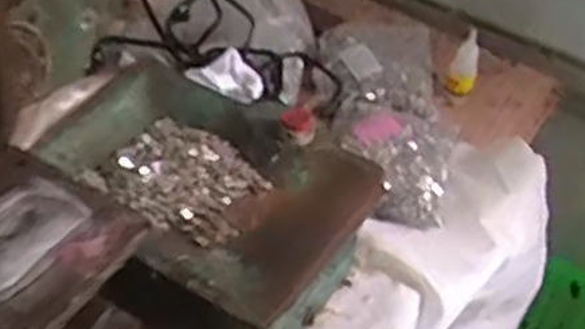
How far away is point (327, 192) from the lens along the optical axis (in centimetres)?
59.7

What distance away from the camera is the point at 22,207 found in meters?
0.331

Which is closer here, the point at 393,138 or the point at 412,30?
the point at 393,138

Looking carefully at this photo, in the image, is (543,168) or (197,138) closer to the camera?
(197,138)

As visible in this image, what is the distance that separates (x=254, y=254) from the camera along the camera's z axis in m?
0.535

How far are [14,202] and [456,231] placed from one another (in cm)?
45.9

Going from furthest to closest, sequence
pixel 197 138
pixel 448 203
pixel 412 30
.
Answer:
pixel 412 30
pixel 448 203
pixel 197 138

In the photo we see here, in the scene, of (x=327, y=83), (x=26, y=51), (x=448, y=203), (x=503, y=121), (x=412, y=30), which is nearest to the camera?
(x=26, y=51)

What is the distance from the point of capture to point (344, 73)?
2.978ft

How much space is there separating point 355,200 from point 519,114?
0.558m

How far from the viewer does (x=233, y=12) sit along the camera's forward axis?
0.861 meters

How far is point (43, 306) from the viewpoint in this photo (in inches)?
12.39

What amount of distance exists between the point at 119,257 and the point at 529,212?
1.840ft

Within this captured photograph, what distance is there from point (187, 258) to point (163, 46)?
1.139 feet

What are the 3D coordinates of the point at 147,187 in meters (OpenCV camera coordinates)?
(-0.097, 0.015, 0.565)

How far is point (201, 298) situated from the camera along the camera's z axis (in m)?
0.480

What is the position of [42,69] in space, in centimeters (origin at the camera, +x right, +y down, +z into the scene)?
(-17.0, -6.5, 57.5)

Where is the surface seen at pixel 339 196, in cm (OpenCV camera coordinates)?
(3.3, 2.3, 60.1)

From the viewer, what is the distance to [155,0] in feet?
2.698

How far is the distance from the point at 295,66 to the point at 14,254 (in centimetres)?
59.5

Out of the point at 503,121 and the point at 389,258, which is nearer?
the point at 389,258

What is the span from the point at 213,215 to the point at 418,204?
220 millimetres

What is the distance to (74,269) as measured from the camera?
325mm
